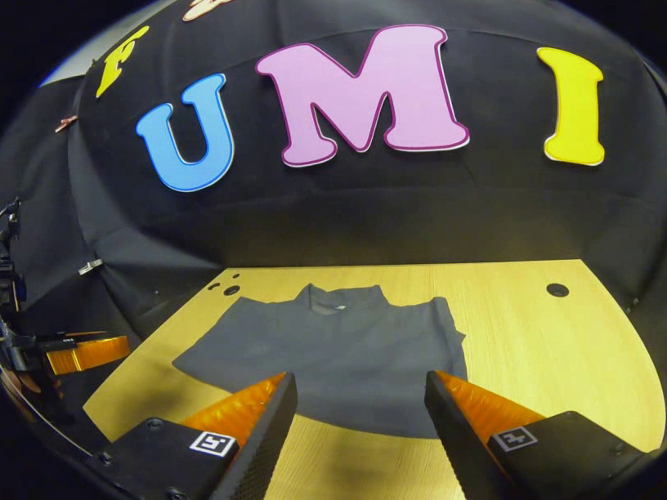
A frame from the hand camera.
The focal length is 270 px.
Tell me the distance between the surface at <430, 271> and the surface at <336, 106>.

18 inches

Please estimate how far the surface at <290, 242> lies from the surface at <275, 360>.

13 inches

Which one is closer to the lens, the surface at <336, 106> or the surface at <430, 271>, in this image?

the surface at <336, 106>

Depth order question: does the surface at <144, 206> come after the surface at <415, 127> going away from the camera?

yep

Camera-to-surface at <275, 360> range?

17 inches

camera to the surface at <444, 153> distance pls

16 inches

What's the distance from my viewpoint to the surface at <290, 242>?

25 inches

